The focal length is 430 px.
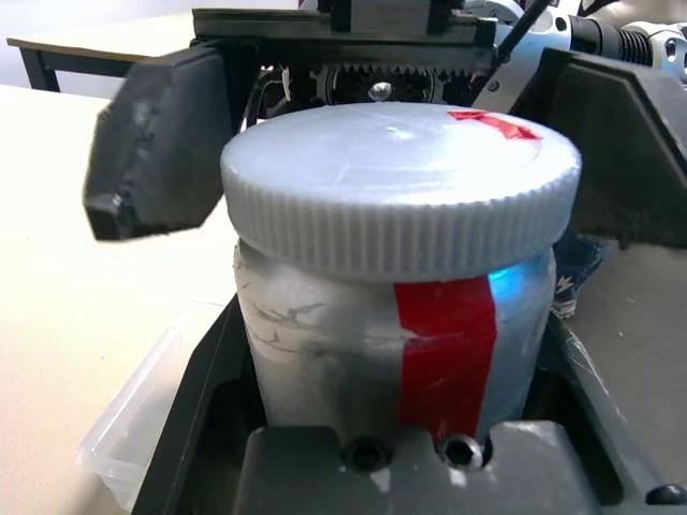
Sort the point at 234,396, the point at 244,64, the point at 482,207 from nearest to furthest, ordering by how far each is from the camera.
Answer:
the point at 482,207
the point at 234,396
the point at 244,64

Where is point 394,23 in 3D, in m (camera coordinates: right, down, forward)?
(0.015, -0.072, 0.128)

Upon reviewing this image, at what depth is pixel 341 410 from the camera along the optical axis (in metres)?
0.070

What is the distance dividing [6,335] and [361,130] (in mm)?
277

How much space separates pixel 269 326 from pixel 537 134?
0.057m

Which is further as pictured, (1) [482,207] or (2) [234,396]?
(2) [234,396]

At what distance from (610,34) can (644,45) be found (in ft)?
0.066

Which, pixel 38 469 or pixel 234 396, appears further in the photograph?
pixel 38 469

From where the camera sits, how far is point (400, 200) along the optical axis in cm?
5.5

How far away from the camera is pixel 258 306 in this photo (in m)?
0.070

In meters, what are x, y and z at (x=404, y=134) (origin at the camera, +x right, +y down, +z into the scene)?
(0.011, -0.022, 0.076)

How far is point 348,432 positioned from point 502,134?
0.192 ft

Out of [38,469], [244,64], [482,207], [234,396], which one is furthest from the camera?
[38,469]

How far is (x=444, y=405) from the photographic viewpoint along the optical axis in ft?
0.224

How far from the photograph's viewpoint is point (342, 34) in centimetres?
13.1

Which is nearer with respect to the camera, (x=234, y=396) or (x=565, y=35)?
(x=234, y=396)

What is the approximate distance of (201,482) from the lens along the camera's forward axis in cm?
6.8

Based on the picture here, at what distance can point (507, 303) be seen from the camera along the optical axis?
63 mm

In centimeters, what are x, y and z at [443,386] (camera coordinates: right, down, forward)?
(1.6, 2.0, 6.6)

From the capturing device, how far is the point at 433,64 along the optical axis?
5.16 inches

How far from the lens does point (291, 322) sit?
6.7 cm

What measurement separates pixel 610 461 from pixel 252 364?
0.207ft
